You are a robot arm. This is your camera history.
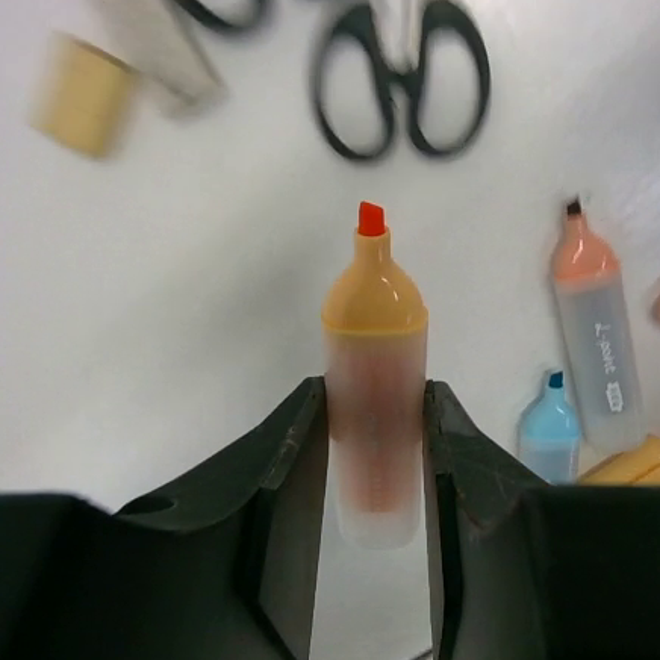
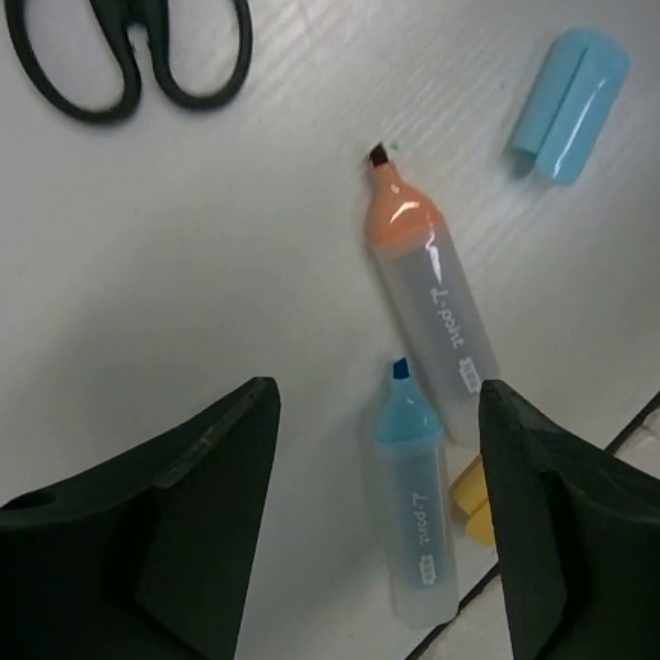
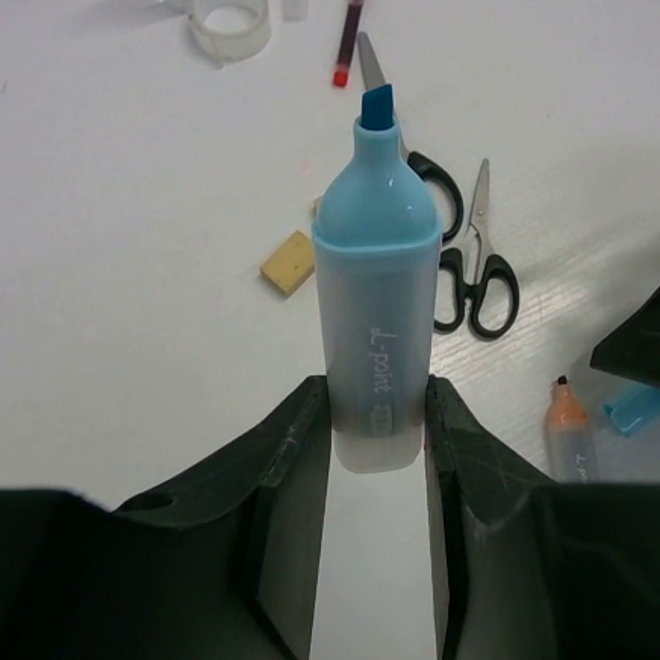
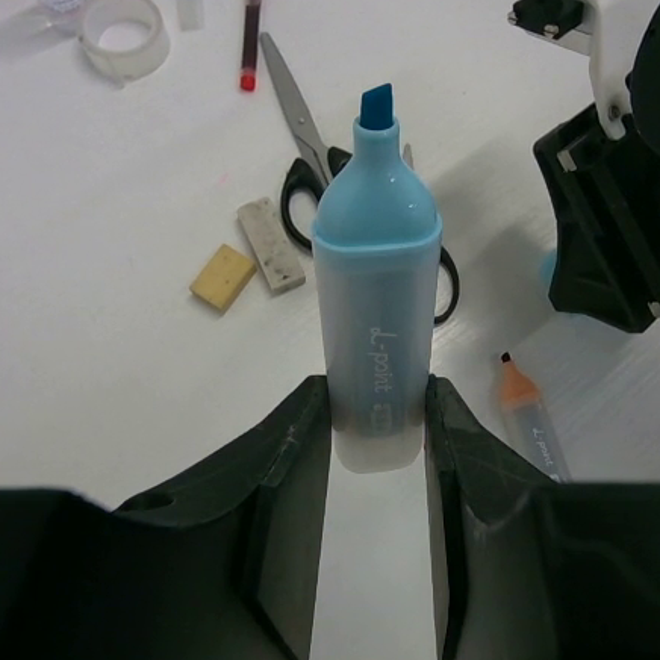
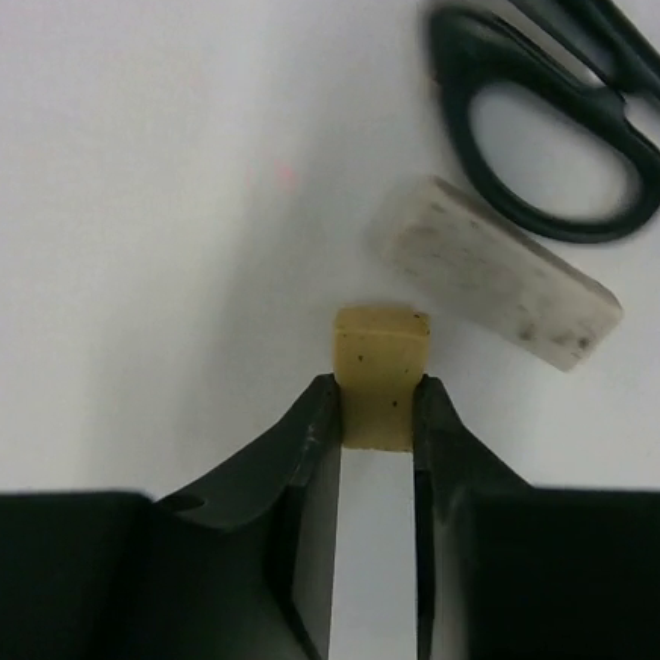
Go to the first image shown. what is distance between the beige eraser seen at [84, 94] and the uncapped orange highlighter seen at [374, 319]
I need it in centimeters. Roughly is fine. 14 centimetres
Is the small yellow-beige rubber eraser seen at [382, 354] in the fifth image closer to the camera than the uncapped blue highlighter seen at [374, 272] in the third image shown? no
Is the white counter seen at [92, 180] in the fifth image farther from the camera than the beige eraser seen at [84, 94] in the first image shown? no
